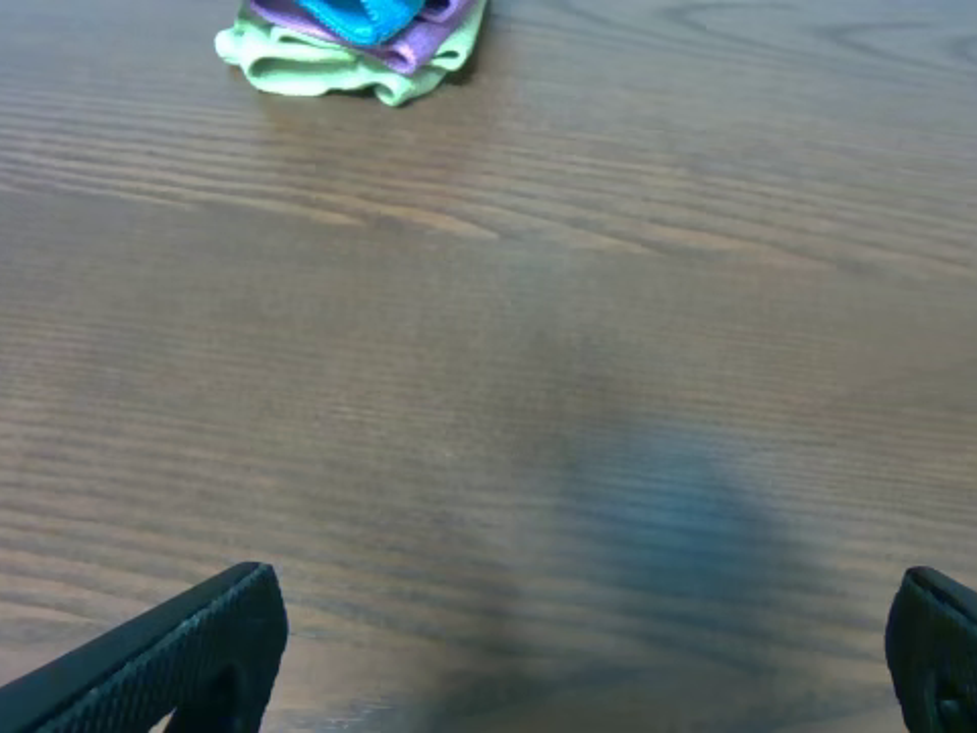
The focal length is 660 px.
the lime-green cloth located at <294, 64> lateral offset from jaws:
15.2cm to the left.
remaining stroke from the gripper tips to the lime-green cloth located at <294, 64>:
31.2cm.
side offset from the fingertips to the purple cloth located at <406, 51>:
8.9cm to the left.
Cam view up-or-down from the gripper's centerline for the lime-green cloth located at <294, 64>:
Up.
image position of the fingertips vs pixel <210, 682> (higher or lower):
Higher.
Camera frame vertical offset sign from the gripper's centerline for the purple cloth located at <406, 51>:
Up.
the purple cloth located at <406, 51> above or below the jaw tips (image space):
Above.
